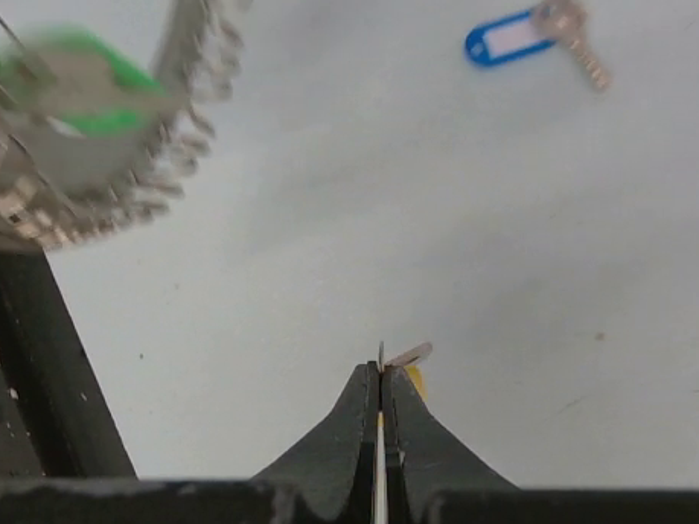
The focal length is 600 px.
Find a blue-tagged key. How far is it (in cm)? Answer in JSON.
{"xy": [509, 38], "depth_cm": 29.8}
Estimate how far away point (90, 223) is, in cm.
12.9
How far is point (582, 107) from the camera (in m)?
0.301
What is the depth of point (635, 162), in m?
0.301
